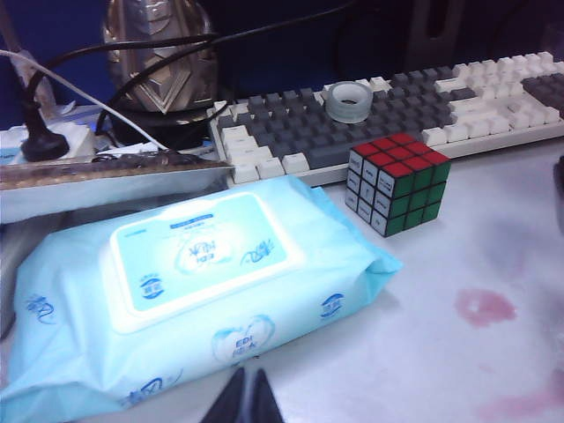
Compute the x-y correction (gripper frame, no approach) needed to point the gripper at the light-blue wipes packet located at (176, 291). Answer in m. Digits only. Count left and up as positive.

+0.051, -0.059

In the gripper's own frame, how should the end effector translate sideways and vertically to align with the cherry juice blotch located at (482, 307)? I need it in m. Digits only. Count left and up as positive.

-0.134, -0.103

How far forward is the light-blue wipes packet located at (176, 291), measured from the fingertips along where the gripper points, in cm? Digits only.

9.8

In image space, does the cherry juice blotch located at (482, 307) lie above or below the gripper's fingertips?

above

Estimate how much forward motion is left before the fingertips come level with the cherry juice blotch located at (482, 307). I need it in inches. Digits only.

5.4

